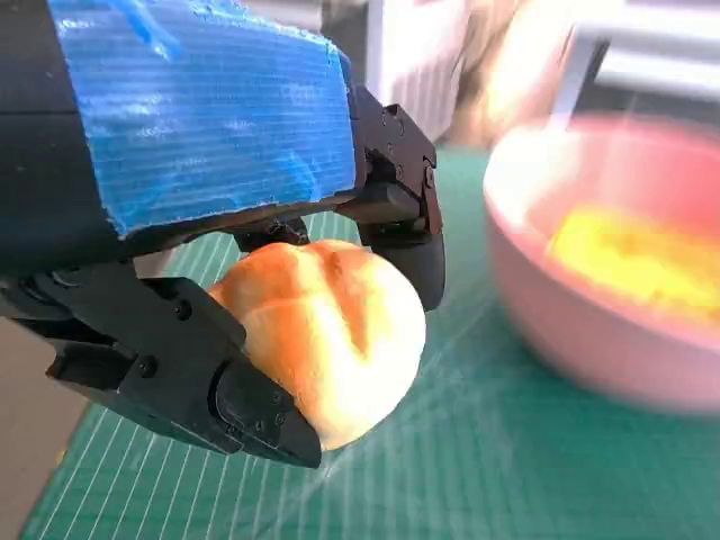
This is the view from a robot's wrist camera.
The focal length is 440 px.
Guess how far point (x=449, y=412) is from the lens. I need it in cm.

23.7

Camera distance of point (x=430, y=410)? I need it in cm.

23.8

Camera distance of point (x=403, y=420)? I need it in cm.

23.2

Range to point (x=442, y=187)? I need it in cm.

42.8

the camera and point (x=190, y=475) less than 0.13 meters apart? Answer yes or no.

no

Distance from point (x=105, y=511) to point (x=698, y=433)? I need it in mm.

296

